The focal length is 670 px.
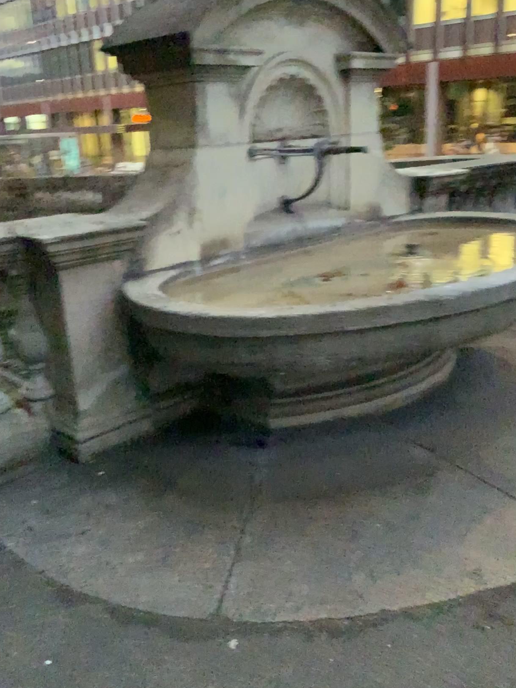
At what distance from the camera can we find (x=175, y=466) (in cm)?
307

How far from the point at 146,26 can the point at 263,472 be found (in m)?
2.23

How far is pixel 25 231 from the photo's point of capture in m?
2.84

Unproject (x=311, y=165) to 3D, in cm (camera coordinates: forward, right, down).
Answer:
(412, 32, -109)

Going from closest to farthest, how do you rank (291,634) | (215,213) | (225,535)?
(291,634) → (225,535) → (215,213)

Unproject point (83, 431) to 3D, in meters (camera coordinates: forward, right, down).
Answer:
(3.13, -0.81, 0.41)

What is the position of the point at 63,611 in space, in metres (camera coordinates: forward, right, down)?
(2.15, -0.62, 0.86)

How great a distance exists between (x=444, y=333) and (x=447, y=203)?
238 cm

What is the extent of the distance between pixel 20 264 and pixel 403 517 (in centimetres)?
191

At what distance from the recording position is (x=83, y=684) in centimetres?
186

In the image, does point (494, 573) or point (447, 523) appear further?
point (447, 523)

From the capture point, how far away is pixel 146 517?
266 cm

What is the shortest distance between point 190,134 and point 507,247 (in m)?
2.22

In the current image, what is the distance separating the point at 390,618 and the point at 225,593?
533 mm

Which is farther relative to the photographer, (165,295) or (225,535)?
(165,295)

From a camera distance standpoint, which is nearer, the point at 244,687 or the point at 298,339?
the point at 244,687

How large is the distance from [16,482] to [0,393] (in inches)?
16.0

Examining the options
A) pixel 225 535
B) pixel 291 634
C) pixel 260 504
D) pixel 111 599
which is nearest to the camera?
pixel 291 634

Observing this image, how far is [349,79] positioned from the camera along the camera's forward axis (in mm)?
4118

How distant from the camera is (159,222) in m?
3.24

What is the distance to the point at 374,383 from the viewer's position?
11.5 ft

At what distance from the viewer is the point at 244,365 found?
2.73 metres

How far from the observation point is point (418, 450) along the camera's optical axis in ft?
10.1
